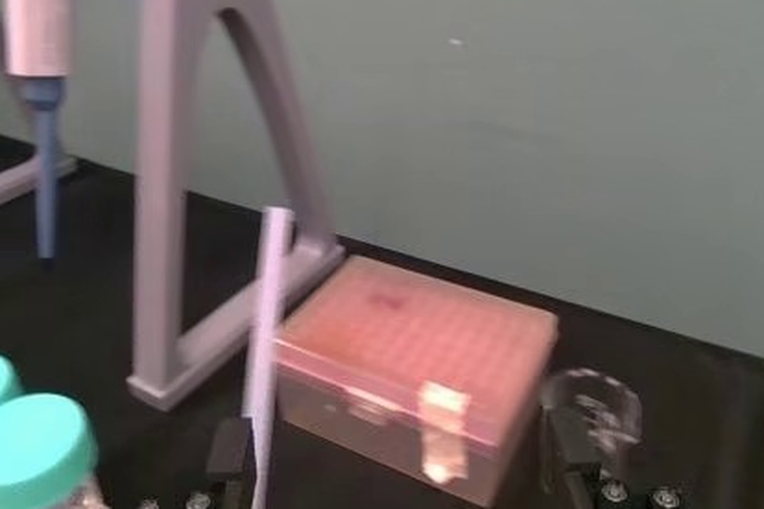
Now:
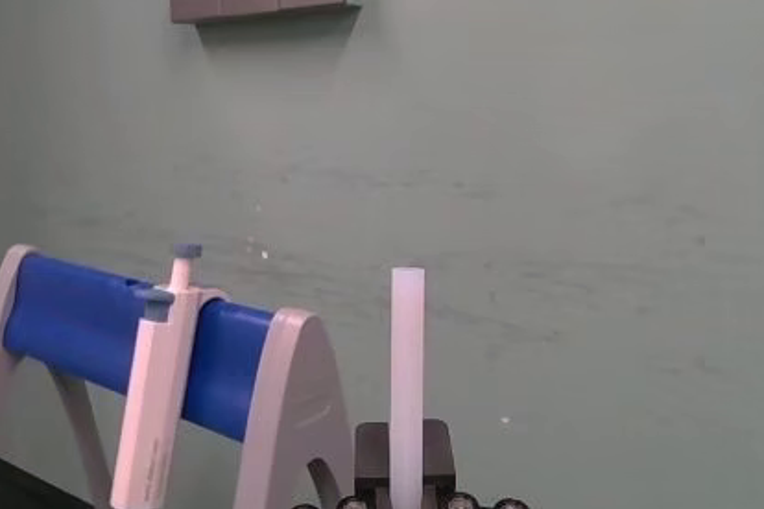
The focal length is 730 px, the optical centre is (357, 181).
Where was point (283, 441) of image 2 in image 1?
out of view
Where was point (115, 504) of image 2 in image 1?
[13, 70]
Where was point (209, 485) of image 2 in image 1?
hidden
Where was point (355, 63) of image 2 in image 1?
out of view
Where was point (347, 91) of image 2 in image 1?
out of view
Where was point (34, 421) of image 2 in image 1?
out of view
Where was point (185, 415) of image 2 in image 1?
out of view
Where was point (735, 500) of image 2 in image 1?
[680, 97]
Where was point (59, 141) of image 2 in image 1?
out of view
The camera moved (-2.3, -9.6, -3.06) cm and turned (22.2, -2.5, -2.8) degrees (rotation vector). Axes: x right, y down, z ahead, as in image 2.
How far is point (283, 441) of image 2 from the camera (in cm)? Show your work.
Match in image 1: out of view, so can't triangulate
Estimated depth ~ 36.7 cm
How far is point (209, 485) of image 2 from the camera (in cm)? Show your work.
Match in image 1: hidden, so can't triangulate
Estimated depth ~ 97.1 cm
